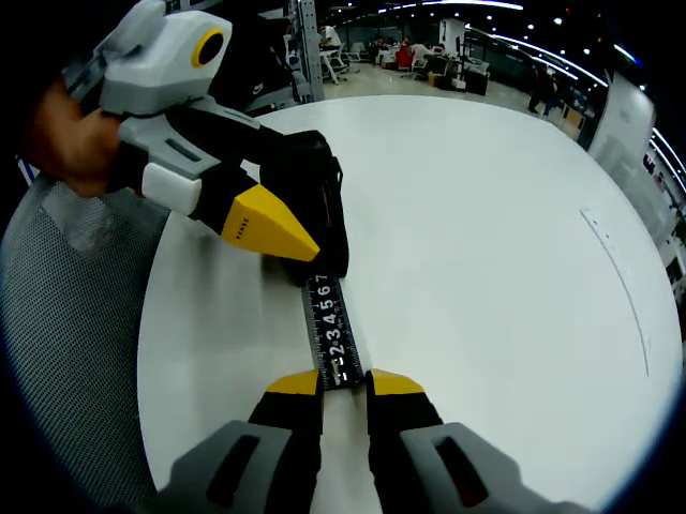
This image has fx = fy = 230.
<question>Estimate the extra distance from the camera to the spot at pixel (328, 77) compared with the spot at pixel (322, 307).</question>
<answer>120.1 inches</answer>
<question>Measure the straight-line distance from the spot at pixel (370, 348) to the blade at (329, 327).</question>
<answer>1.1 inches</answer>
<question>Give me the range from the camera to the blade at (329, 327).</question>
<answer>5.2 inches</answer>
<question>i need the depth for the spot at pixel (515, 404)</question>
<answer>3.9 inches</answer>
